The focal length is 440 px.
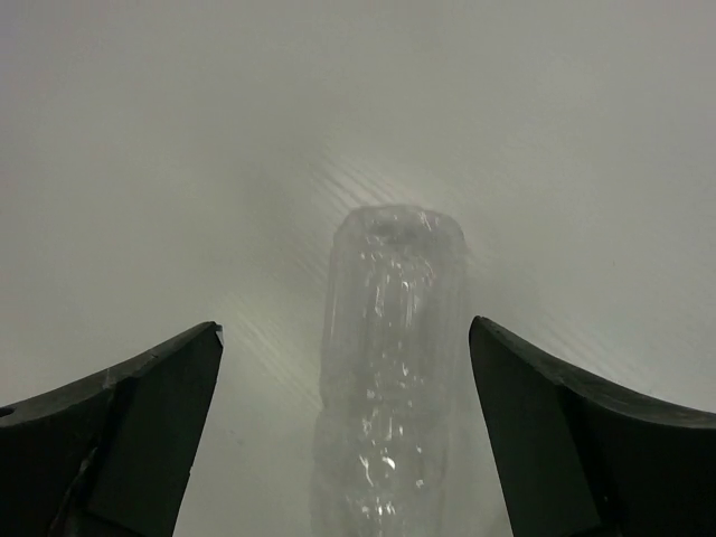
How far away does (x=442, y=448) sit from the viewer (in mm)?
241

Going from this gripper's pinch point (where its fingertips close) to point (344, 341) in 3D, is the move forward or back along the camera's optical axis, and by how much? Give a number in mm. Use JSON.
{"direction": "forward", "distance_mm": 105}

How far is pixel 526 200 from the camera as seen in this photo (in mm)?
241

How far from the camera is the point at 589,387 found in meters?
0.086

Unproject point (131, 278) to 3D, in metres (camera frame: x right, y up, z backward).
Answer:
(-0.147, -0.004, -0.283)

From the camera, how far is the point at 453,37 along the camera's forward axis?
0.837 feet

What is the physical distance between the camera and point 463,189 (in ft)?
0.814

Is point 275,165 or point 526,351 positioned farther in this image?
point 275,165

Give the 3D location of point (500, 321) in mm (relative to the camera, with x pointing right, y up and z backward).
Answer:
(76, -27, -240)

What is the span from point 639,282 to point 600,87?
107 mm

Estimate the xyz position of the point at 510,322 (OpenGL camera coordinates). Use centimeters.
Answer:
(8.1, -2.8, -23.9)

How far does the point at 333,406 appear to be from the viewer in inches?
9.96

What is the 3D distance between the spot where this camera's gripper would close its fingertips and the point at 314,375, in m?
0.117

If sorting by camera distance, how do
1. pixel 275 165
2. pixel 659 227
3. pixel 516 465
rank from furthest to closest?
pixel 275 165
pixel 659 227
pixel 516 465

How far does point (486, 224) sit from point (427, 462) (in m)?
0.135

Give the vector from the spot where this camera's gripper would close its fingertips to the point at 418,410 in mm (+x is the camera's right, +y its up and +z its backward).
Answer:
(38, -57, -95)

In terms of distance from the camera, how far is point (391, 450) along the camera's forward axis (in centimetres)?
24.6

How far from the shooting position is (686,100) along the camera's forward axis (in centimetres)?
23.1

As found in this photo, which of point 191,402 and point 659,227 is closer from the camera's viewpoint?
point 191,402

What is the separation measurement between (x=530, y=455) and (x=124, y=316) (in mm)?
265

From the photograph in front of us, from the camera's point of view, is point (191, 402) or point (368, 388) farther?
point (368, 388)

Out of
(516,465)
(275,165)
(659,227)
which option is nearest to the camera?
(516,465)

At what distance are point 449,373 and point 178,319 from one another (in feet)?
0.549

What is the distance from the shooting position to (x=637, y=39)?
9.33 inches

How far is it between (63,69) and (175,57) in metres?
0.086

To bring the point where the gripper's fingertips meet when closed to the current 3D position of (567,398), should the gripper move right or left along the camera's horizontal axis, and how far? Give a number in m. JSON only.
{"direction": "right", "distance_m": 0.043}

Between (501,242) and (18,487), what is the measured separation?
0.225m
